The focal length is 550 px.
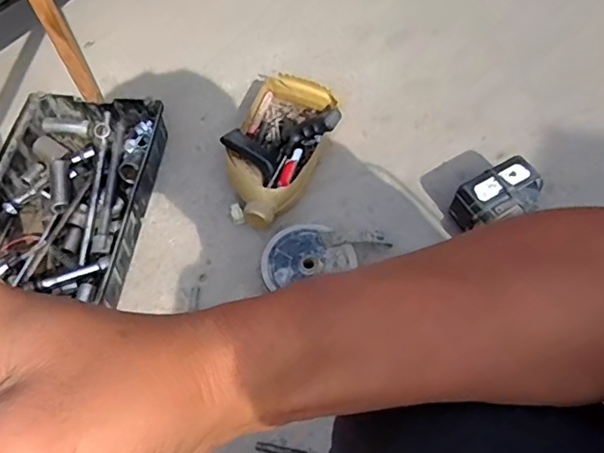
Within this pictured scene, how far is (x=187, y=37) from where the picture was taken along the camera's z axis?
3.382 ft

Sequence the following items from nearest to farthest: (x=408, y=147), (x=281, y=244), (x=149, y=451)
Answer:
(x=149, y=451) < (x=281, y=244) < (x=408, y=147)

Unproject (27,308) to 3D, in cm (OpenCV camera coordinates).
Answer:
(-8.5, 2.6, 16.7)

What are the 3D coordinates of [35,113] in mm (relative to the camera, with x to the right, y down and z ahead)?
(-423, -179, 853)

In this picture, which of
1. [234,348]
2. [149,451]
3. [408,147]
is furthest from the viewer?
[408,147]

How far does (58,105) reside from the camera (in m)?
0.865

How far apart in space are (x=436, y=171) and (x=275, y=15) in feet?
1.500

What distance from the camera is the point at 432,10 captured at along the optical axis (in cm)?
105.7

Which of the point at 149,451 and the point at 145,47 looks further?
the point at 145,47

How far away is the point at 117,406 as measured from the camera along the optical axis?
0.157 metres

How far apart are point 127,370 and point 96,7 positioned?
1063 mm

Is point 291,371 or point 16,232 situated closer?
point 291,371

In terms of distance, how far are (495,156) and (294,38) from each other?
1.401 ft

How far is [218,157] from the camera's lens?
0.876m

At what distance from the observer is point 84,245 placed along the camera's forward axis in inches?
30.80

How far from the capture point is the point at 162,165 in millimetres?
886

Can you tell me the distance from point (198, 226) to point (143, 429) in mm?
682

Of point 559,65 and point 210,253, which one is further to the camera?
point 559,65

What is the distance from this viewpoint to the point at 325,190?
0.863 metres

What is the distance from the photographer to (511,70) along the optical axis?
1017mm

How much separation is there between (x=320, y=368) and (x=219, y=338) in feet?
0.130

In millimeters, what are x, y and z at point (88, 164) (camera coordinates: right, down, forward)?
(-332, -96, 844)

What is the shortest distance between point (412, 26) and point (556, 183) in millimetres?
405
